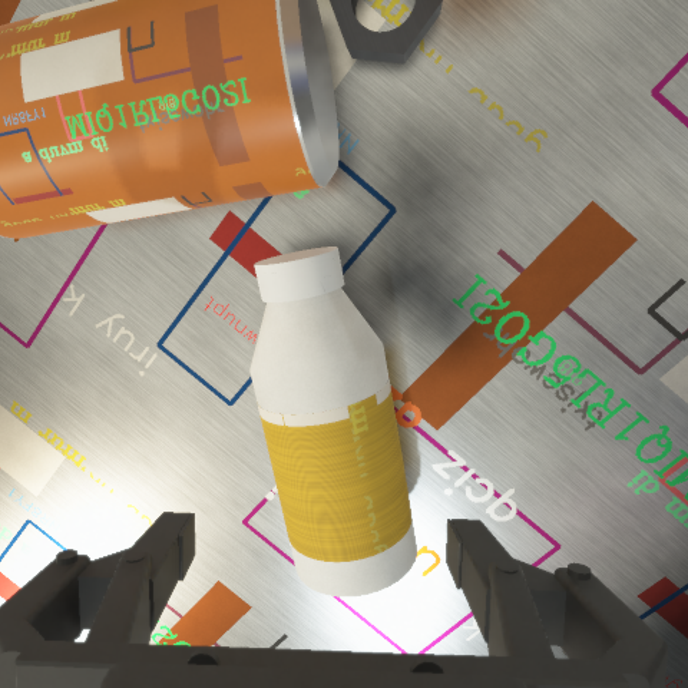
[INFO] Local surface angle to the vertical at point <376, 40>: 90°
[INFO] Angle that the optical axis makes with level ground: 72°
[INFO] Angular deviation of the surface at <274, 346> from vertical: 51°
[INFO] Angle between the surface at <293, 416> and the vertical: 75°
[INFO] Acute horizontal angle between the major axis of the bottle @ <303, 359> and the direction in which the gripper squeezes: 79°
